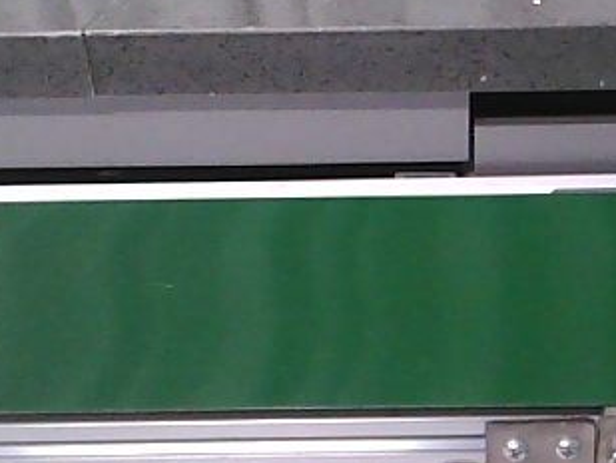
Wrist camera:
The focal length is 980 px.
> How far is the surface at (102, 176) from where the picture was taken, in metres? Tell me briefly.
Along the camera's viewing axis, the surface at (102, 176) is 0.643 m out.
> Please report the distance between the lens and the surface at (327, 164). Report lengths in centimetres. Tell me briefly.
The camera is separated from the surface at (327, 164) by 62.0 cm.
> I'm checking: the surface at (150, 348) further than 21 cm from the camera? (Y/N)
Y.
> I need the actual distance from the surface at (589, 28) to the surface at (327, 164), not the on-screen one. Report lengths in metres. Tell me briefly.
From the surface at (589, 28) to the surface at (327, 164) it is 0.179 m.
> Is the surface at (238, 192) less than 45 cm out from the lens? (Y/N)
N.
